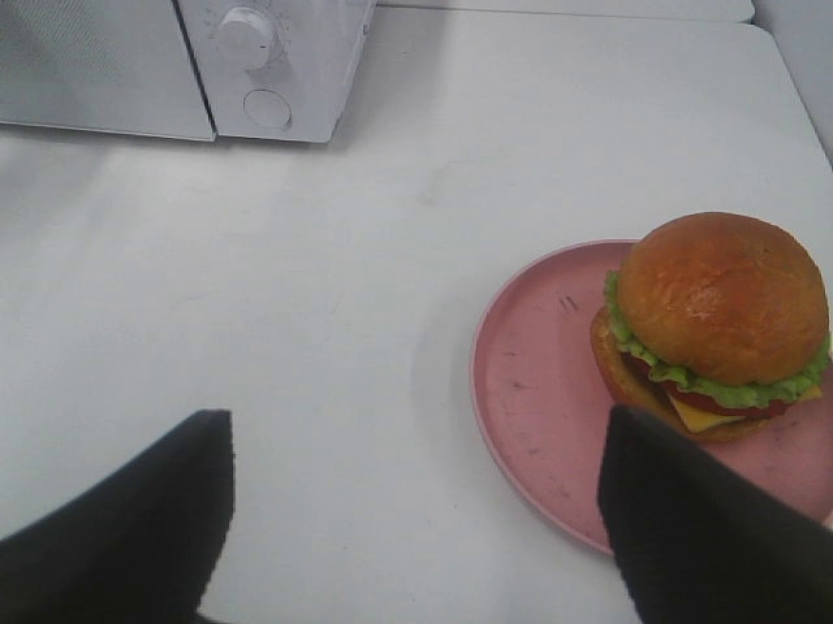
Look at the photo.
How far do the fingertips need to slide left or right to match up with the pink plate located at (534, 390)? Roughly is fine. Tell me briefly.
Estimate: 74 millimeters to the right.
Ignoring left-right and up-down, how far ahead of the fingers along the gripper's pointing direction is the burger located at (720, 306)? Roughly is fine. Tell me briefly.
162 millimeters ahead.
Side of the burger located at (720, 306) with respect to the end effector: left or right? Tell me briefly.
Right, no doubt.
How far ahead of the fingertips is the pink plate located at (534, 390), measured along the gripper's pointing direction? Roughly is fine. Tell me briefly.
Roughly 232 millimeters ahead of the tips.
